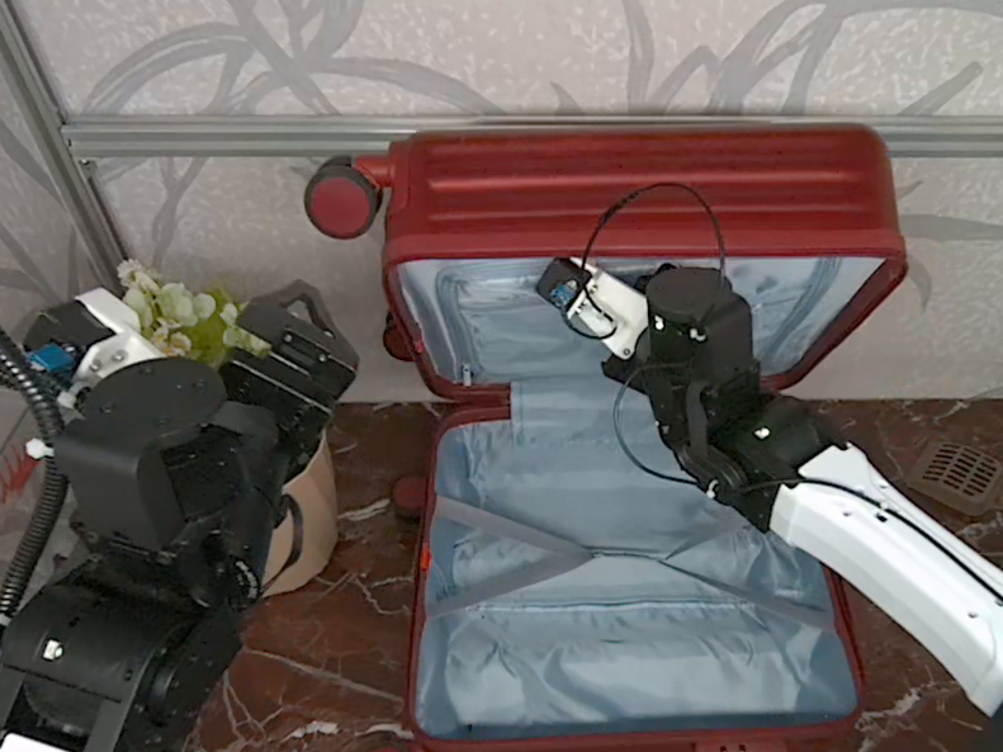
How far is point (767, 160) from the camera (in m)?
0.734
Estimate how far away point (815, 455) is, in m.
0.600
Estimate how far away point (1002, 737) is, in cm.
51.1
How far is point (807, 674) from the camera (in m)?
0.931
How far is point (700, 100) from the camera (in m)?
0.960
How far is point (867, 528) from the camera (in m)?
0.567
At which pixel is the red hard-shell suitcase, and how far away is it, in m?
(577, 572), 0.953 m
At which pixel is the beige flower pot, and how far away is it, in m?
(303, 526), 0.541 m
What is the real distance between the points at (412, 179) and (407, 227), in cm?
3.7
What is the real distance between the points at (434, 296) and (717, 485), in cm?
33.8
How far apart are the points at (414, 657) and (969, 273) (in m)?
0.794
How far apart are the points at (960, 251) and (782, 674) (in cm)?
54.2
